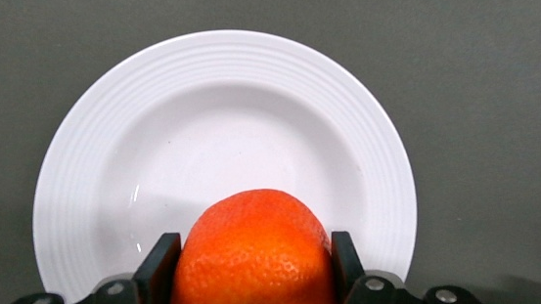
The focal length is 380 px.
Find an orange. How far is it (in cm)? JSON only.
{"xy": [252, 291], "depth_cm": 12.3}
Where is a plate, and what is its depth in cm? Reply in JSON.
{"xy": [209, 115], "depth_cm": 23.6}
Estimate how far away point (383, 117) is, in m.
0.228
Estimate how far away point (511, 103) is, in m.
0.269
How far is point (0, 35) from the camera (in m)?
0.239
